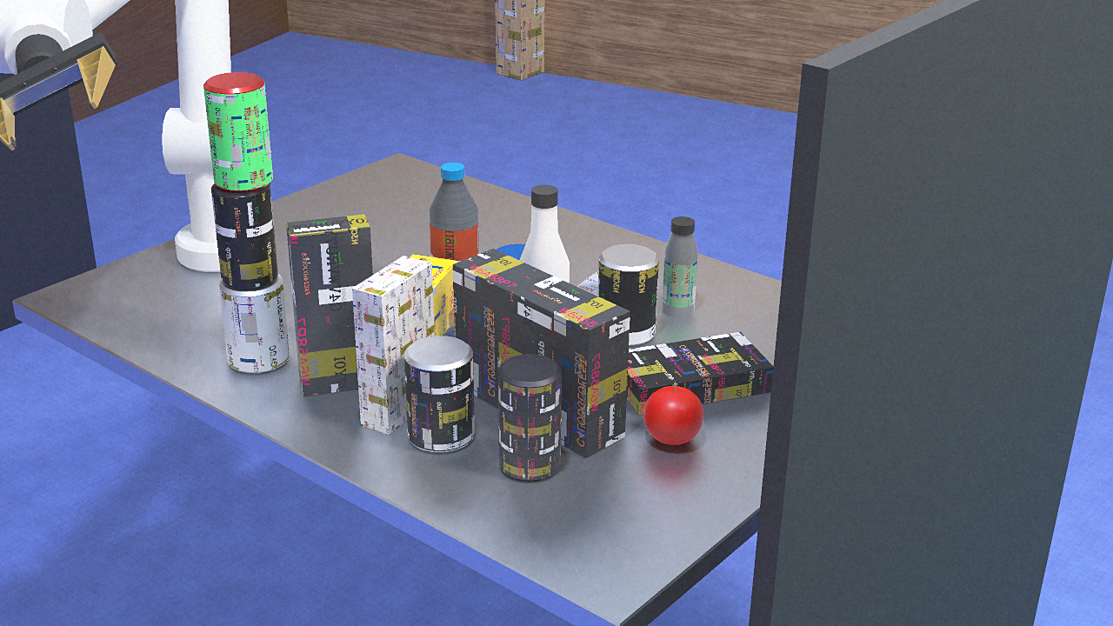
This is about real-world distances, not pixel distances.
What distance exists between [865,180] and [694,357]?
2.133ft

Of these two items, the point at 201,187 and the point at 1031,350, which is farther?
the point at 201,187

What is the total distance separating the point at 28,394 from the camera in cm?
291.3

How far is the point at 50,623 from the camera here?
2274 millimetres

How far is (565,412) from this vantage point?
1.51 m

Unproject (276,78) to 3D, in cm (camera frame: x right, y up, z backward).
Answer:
(-96.3, 80.5, -478.3)

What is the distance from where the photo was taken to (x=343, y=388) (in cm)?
163.2

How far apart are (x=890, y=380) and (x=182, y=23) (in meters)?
1.09

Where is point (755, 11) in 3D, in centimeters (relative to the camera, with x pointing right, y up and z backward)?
(63.4, 96.1, -444.3)

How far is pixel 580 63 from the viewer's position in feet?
15.74

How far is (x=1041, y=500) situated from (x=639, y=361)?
52.1 centimetres

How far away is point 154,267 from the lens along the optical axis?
192.4 centimetres

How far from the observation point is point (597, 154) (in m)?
4.18

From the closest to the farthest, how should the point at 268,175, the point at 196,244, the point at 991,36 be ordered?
the point at 991,36
the point at 268,175
the point at 196,244

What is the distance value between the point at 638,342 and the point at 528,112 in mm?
2860

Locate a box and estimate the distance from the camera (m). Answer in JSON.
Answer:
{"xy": [327, 298], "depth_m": 1.574}

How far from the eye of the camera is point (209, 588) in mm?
2359

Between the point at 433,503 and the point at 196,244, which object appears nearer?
the point at 433,503
